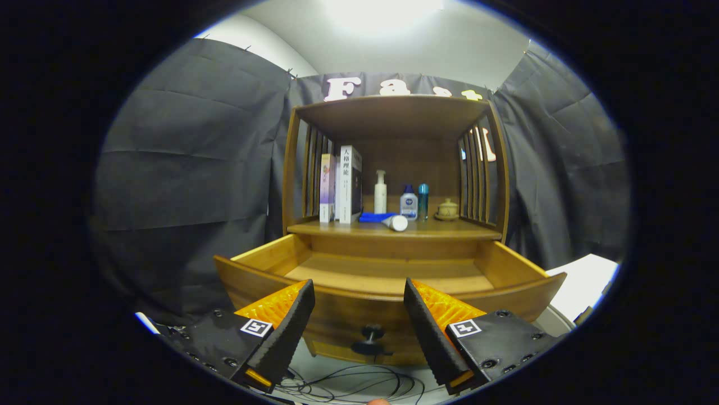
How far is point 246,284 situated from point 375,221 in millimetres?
417

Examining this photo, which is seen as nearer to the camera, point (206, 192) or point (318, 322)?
point (318, 322)

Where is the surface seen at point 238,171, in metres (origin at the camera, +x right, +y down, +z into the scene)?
(-0.669, -0.237, 0.795)

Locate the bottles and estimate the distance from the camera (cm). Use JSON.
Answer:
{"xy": [409, 202], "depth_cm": 60.0}

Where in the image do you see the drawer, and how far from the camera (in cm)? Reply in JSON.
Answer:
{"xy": [388, 275], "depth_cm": 41.3}

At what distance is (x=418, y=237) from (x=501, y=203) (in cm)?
22.8

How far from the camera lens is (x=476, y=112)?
0.39 m

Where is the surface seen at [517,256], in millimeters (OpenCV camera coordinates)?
(287, 100, 244)

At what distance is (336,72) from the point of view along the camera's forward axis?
1.12 metres

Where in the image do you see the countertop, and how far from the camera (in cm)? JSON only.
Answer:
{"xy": [337, 229], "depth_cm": 44.5}

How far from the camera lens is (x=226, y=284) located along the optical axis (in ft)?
0.78

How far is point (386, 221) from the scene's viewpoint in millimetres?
491

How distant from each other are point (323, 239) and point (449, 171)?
1.843ft

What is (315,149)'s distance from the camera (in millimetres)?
576

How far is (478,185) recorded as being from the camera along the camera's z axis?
0.50 m

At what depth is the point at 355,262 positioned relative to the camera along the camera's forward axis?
0.50m

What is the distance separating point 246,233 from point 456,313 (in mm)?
996

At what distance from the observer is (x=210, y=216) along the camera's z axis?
0.65 metres

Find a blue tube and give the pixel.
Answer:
(385, 219)

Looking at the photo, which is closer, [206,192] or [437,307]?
[437,307]

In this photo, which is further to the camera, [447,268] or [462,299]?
[447,268]
